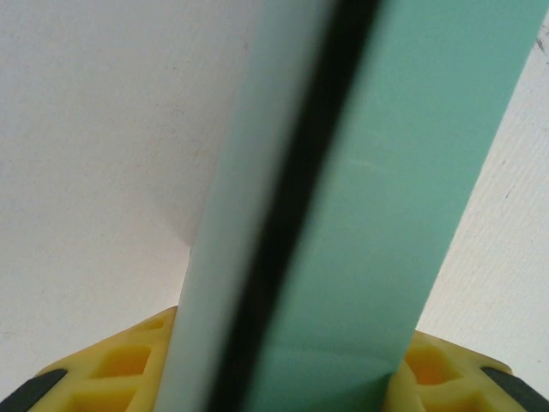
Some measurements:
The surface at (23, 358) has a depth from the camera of 14.9 centimeters.
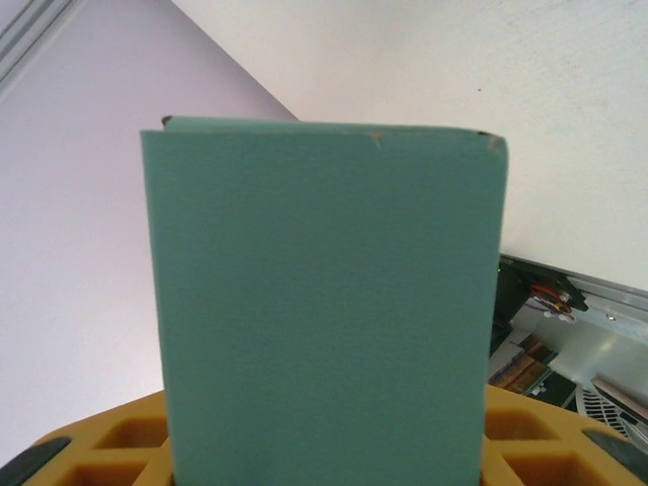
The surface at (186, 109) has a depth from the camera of 65.9 centimeters.
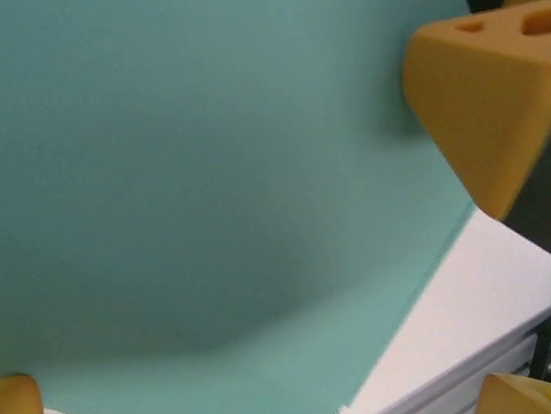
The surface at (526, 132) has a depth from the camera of 6.5 centimeters.
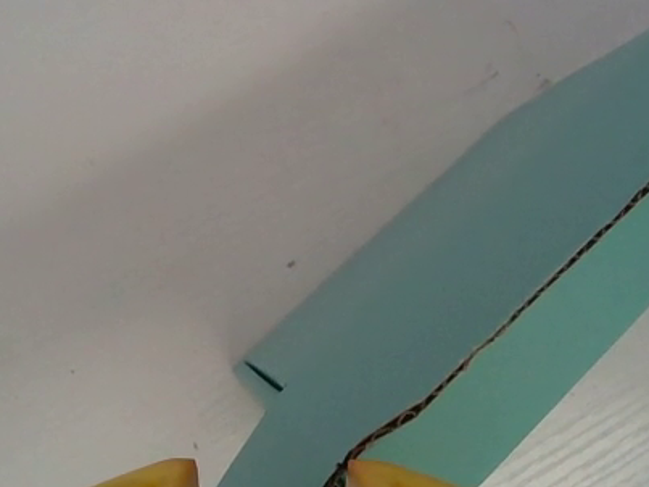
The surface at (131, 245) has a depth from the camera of 22.7 centimeters.
